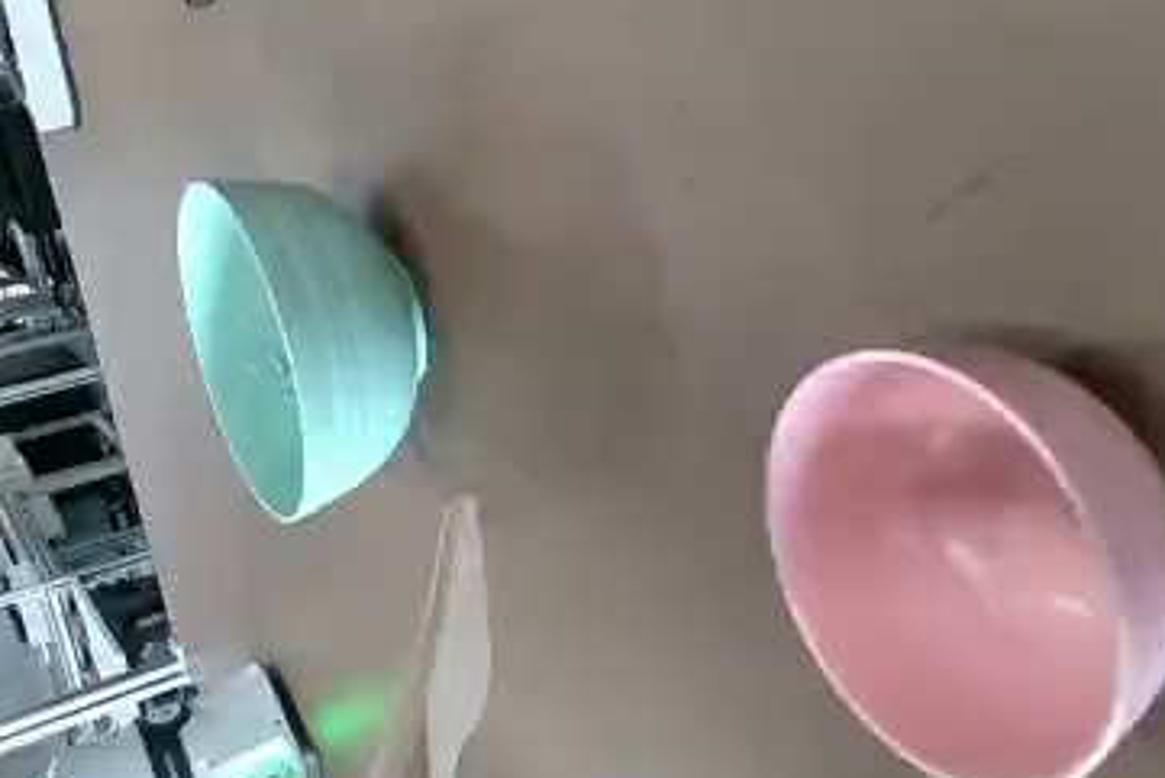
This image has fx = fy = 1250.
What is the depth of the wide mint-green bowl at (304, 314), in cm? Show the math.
Real size ≈ 16.7 cm
Edges: (259, 182), (359, 482)
Size in the image = √((359 − 259)² + (482 − 182)²) = 316 px
Distance from the camera = focal length × real size / size in the image = 1250 × 16.7 / 316 = 66.1 cm
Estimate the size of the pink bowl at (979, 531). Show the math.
Real size ≈ 11.5 cm
Edges: (801, 382), (1137, 718)
Size in the image = √((1137 − 801)² + (718 − 382)²) = 475 px
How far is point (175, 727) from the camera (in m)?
1.26
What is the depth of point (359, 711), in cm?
106.5
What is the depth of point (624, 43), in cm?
46.7
